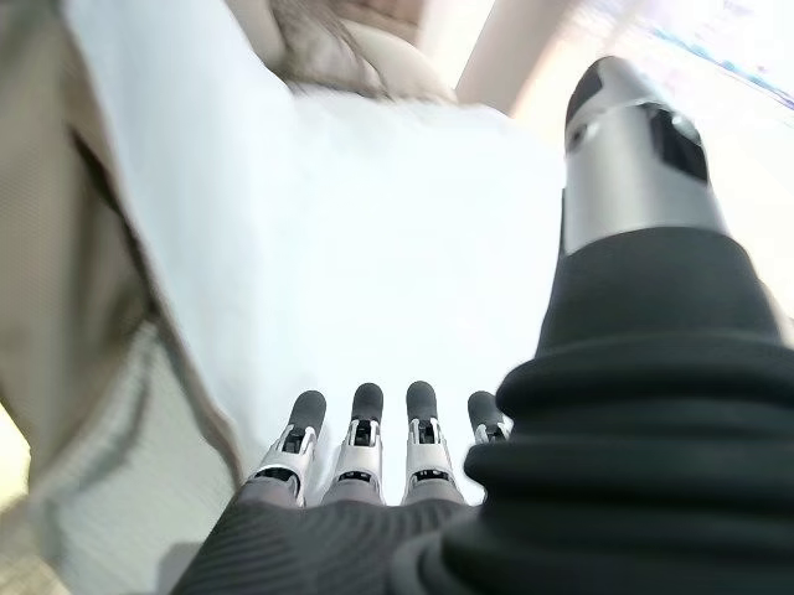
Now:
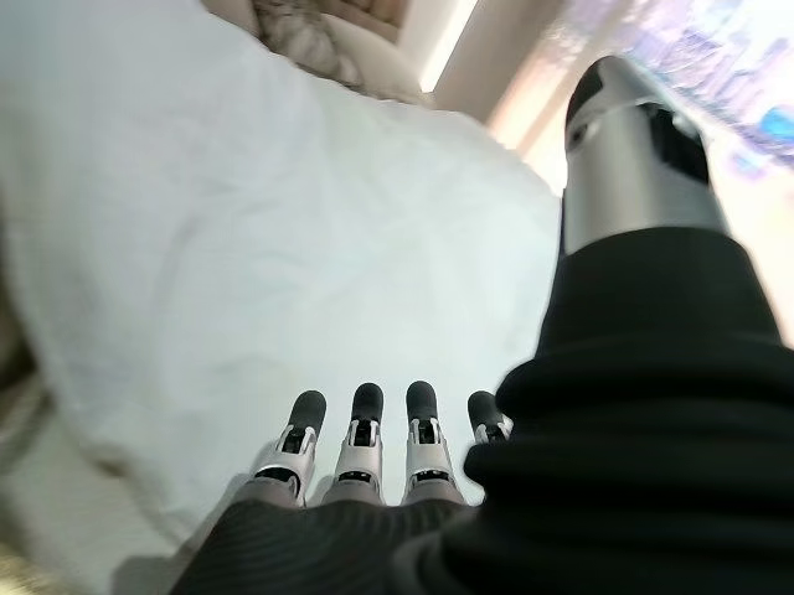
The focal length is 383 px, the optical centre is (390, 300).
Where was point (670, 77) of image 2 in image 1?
[707, 52]
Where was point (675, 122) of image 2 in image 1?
on the gripper
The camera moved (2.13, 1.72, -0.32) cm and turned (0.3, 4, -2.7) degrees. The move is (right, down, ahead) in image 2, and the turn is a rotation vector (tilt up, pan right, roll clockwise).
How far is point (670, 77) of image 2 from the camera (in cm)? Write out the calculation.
Match in image 1: (707, 52)
Lens distortion: small
Corrected for the turn = (707, 52) rotated by (-0.3, -4, 2.7) degrees = (674, 82)
Disparity in y = 82 - 77 = 5 px, too small to triangulate
Depth: about 205.1 cm
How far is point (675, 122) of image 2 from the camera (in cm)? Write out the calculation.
Match in image 1: it moves with the camera, so can't triangulate
Depth: about 6.8 cm
